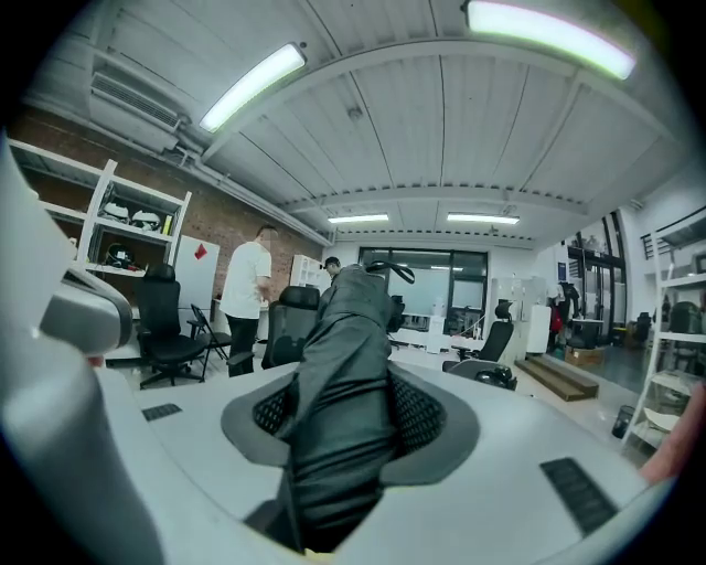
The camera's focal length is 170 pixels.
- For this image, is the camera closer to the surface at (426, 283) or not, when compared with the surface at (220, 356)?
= Nope.
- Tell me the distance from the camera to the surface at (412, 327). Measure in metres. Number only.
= 4.23
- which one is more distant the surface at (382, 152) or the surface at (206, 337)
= surface at (382, 152)
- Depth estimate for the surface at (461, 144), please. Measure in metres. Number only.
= 1.39
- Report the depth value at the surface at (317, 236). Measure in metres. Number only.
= 4.28
